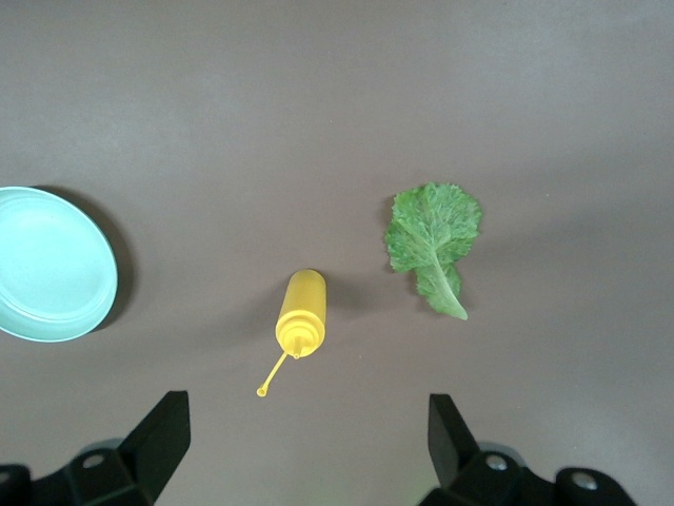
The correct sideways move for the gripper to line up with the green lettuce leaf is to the right.
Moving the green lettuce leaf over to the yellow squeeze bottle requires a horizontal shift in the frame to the left.
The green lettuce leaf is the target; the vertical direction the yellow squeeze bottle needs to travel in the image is up.
